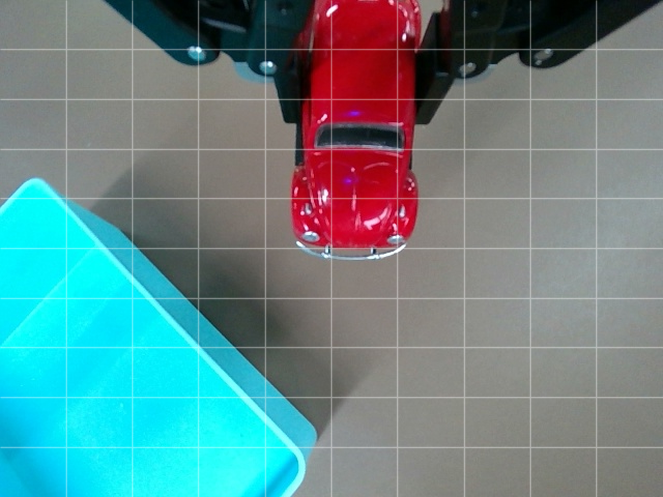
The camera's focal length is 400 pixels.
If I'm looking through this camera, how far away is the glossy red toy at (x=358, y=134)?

12.6 centimeters.

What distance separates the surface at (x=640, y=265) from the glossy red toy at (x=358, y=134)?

32.6 centimeters.

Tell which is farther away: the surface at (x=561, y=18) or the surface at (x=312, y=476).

The surface at (x=312, y=476).

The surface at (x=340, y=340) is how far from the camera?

35.5 centimeters.

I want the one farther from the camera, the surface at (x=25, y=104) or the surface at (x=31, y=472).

The surface at (x=25, y=104).

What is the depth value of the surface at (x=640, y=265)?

32.9 centimeters.

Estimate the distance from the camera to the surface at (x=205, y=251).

40.0 centimeters.

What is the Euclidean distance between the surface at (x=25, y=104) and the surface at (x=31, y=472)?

42.0 centimeters.

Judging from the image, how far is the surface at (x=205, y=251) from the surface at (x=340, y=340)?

16.1 centimeters.

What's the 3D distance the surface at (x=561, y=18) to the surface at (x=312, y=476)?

34.6 centimeters.

